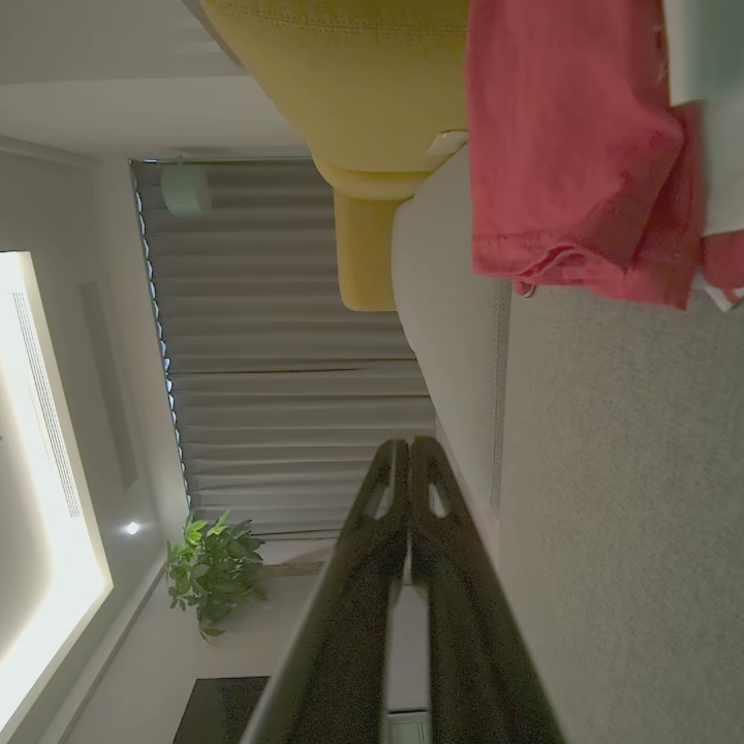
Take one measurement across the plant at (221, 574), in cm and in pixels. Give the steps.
Actual span: about 58.2 cm
Edges: (170, 578), (256, 573)
Apparent span = sqrt((256 - 170)^2 + (578 - 573)^2) = 86 px
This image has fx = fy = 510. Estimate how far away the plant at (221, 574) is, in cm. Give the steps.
Depth = focal length * actual span / apparent span = 510 * 58.2 / 86 = 345.1 cm
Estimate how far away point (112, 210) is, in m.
3.514
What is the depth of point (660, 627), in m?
0.198
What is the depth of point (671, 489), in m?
0.189
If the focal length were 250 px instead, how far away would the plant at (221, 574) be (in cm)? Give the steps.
Depth = focal length * actual span / apparent span = 250 * 58.2 / 86 = 169.2 cm
